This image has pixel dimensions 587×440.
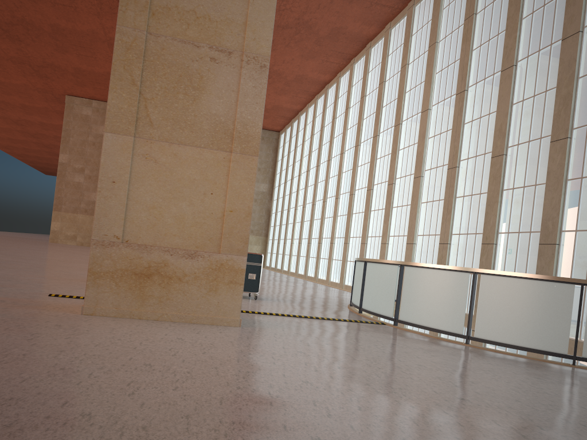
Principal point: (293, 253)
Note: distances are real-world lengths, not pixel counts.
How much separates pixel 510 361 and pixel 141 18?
980 centimetres

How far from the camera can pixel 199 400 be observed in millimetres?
5145

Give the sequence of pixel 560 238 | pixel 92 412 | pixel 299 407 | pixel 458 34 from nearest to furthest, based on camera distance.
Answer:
pixel 92 412 < pixel 299 407 < pixel 560 238 < pixel 458 34

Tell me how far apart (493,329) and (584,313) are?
5.95 meters

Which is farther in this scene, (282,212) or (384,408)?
(282,212)

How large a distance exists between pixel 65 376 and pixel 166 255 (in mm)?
4776

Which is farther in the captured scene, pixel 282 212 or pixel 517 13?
pixel 282 212

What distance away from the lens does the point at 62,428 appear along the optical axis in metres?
4.00

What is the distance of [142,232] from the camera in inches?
391

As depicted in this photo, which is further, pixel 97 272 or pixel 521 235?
pixel 521 235

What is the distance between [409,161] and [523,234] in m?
10.8

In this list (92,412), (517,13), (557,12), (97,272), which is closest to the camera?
(92,412)

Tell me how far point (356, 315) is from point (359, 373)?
8.29 metres

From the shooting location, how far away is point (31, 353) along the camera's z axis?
628cm

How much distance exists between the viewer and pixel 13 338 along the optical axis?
6.99m

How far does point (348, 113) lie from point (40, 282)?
29300mm

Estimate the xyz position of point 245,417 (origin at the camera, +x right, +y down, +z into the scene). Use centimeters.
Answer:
(-45, 155, 476)

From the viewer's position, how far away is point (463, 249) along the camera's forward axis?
21926mm

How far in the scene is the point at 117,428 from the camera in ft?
13.5

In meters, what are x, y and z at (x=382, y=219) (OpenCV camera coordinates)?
(5.39, -2.06, 30.70)

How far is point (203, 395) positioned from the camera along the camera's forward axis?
210 inches

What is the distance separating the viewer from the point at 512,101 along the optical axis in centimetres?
1972

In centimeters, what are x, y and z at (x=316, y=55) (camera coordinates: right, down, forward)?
(176, -1539, 3941)
